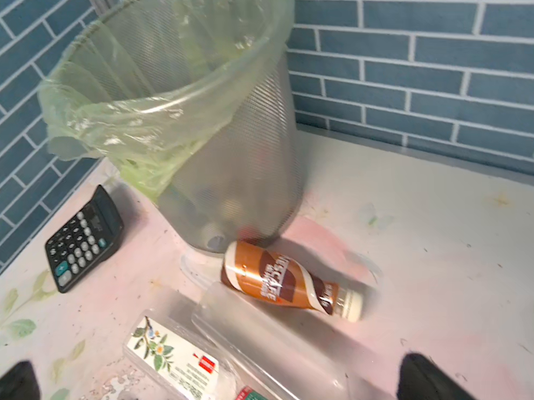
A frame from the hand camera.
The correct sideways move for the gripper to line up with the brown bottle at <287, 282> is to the right.
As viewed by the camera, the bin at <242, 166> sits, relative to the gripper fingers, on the right.
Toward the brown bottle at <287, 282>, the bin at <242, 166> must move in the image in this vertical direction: down.
